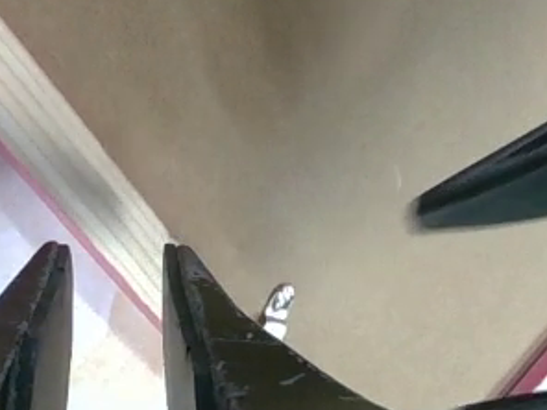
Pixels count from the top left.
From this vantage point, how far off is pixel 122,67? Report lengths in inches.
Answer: The depth is 6.4 inches.
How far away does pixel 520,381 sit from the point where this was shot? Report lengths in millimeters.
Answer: 316 millimeters from the camera.
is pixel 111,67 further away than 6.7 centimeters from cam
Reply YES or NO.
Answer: YES
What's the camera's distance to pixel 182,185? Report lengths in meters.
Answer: Close to 0.187 meters.
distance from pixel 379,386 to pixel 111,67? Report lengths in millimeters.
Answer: Approximately 156 millimeters.
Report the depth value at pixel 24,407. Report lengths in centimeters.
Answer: About 8.6 centimeters.
